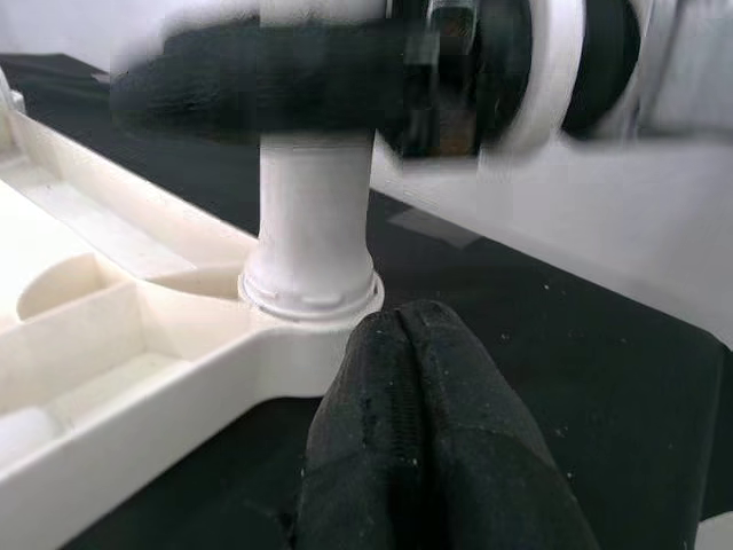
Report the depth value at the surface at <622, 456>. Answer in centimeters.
Around 21.3 centimeters.
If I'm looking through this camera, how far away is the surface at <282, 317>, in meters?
Around 0.189 meters.
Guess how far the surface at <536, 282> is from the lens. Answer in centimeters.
Around 33.1 centimeters.
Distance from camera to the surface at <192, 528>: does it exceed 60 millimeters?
Yes.
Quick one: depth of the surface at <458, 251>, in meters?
Around 0.359 meters.
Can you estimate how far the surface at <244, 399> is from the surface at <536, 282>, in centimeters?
Around 22.4 centimeters.
